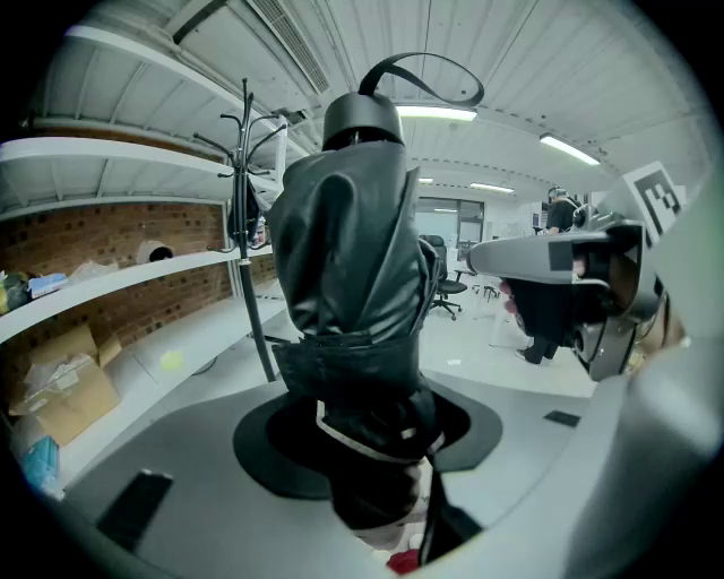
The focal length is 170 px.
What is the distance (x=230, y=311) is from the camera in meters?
1.03

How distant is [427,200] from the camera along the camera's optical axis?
434.8 cm

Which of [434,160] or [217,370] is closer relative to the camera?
[217,370]

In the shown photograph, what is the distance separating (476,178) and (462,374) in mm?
4711

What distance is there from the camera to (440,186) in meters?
4.16

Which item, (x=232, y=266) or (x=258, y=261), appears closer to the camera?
(x=232, y=266)

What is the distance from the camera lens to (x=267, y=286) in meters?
1.67

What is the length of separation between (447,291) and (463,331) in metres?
0.56

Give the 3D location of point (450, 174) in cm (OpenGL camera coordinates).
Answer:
(217.3, 288.2, -358.2)

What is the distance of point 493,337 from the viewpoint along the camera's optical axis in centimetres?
169.9

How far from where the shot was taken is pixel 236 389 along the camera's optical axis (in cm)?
87.9

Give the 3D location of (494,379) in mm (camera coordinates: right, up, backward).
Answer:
(1116, -779, -1156)

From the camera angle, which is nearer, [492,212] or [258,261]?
[258,261]

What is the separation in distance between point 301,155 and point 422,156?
10.384 feet

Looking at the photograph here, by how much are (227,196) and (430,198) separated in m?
4.75

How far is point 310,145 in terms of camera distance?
199.5 centimetres

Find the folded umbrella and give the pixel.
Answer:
(348, 261)

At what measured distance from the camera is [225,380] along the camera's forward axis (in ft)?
3.04
